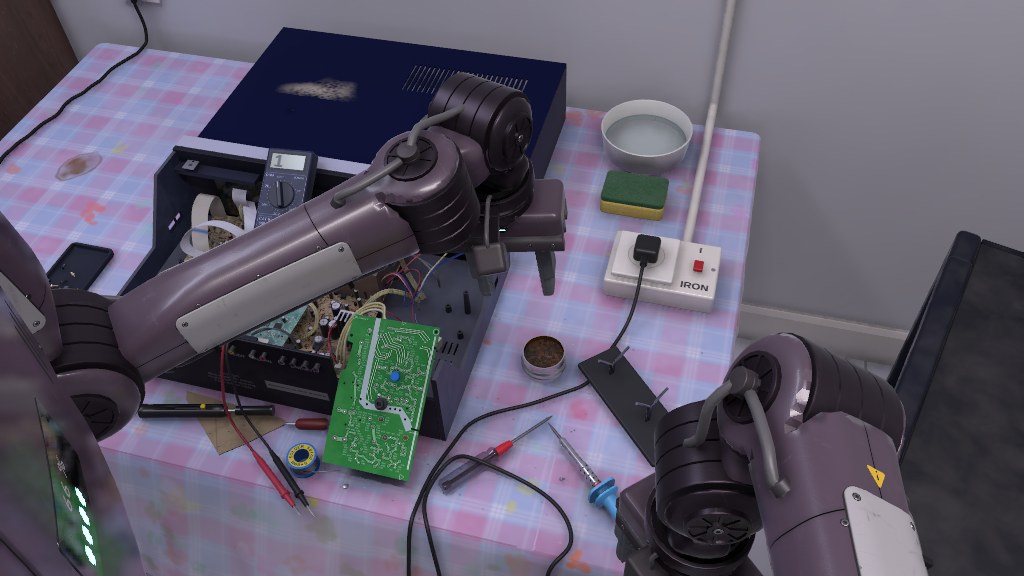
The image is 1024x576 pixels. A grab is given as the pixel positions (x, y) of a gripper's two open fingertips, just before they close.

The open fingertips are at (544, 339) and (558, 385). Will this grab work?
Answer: Yes

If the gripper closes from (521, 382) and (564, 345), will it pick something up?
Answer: Yes

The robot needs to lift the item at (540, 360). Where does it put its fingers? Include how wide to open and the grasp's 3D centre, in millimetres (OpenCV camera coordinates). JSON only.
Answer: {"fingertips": [[514, 363], [572, 363]], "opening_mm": 75, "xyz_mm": [41, 98, 1152]}

